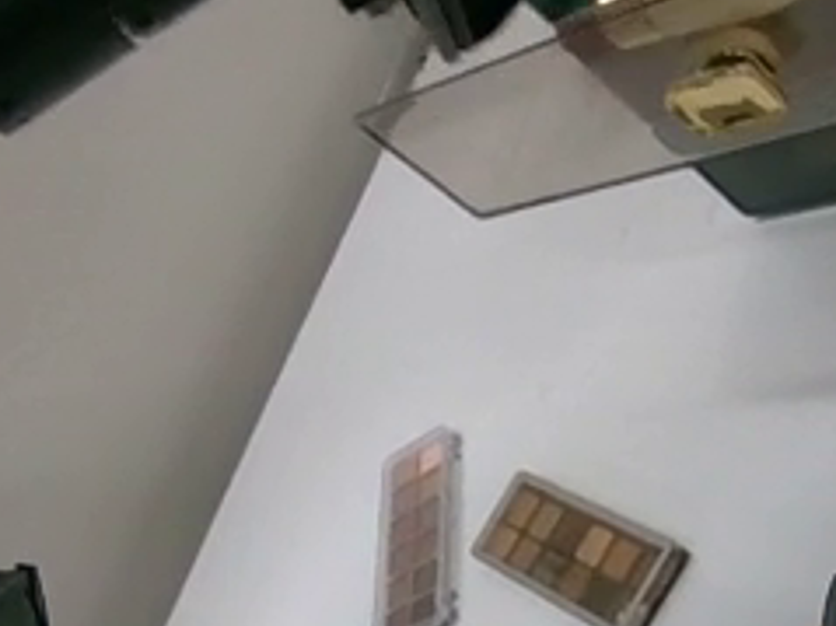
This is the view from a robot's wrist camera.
To keep the brown-toned palette at (599,564) from colliding with the pink-brown eyeshadow palette at (421,494), which sideways direction in the image should it not be moved, left or right?
Answer:
left
If the gripper is at the image centre, which way, left or right, must it move in the image to get away from the brown-toned palette at (599,564)?
Answer:
left
